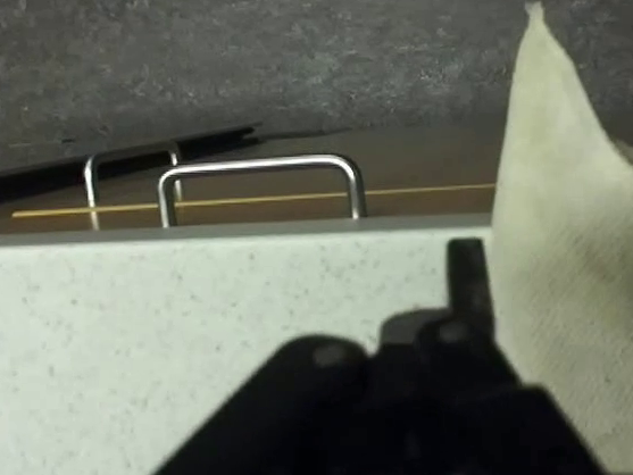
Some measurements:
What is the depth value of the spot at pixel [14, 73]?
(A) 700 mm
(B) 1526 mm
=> (B) 1526 mm
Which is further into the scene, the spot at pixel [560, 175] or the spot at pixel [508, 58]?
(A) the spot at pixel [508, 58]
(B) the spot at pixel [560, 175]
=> (A) the spot at pixel [508, 58]
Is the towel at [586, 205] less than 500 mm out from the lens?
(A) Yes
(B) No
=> (A) Yes
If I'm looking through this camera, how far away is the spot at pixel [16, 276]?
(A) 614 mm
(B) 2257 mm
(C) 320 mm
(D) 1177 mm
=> (C) 320 mm
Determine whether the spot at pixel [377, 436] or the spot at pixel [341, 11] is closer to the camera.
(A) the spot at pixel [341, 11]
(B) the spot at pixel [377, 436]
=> (B) the spot at pixel [377, 436]
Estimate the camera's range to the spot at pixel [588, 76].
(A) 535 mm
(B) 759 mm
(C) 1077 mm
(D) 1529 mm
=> (C) 1077 mm
